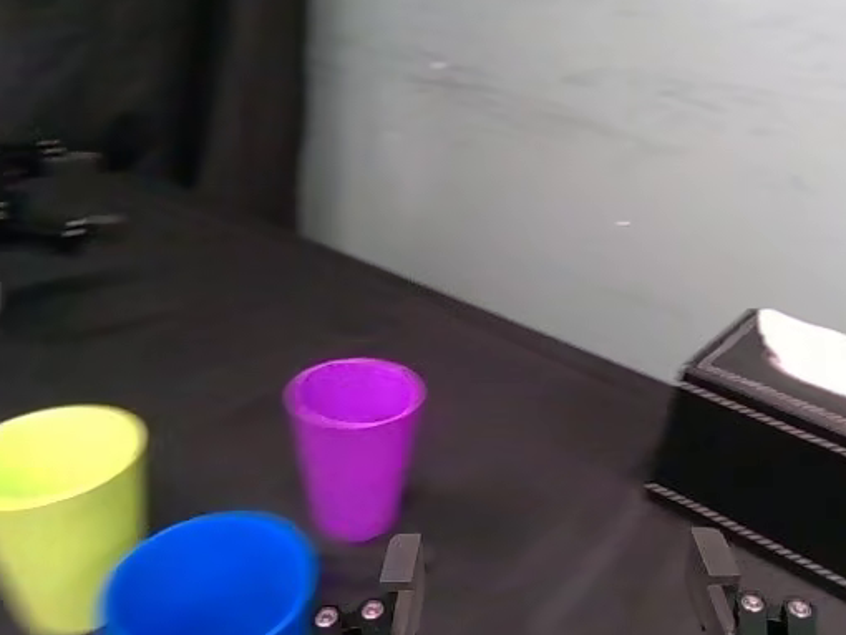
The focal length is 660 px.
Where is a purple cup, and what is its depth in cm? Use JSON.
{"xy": [355, 445], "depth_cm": 30.5}
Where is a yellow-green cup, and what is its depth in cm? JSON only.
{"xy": [57, 511], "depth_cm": 23.6}
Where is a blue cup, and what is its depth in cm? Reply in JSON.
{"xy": [209, 617], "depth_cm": 24.9}
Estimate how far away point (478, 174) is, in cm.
90.8
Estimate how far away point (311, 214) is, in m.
1.15
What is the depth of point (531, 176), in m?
0.86
